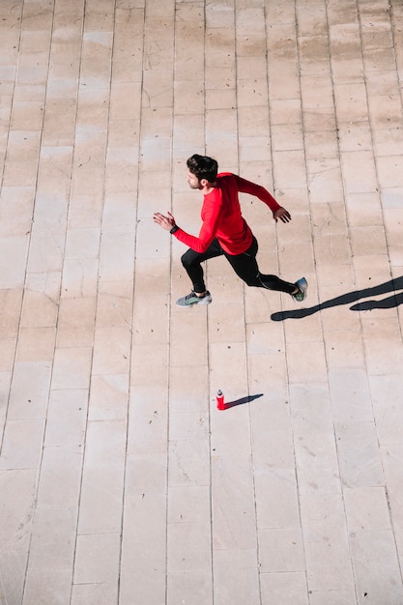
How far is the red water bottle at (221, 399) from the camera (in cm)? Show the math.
Edges: (220, 389), (221, 410)
Real span ≈ 23.4 cm
Span in pixels = √((221 − 220)² + (410 − 389)²) = 21 px
Focal length ≈ 630 px
Distance = focal length × real span / span in pixels = 630 × 23.4 / 21 = 702.0 cm
